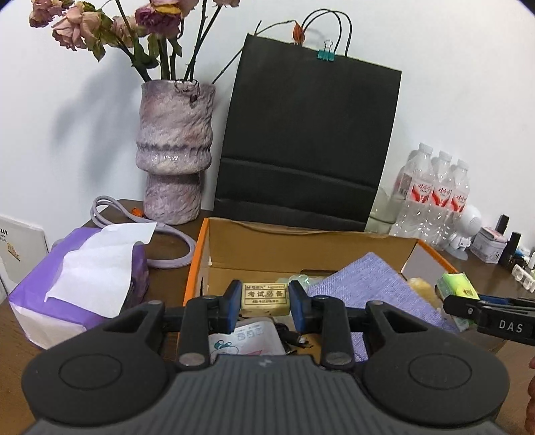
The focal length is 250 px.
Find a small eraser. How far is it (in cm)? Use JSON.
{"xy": [265, 298], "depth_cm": 14.1}
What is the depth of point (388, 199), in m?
0.505
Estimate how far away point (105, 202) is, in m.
0.408
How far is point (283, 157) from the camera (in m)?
0.372
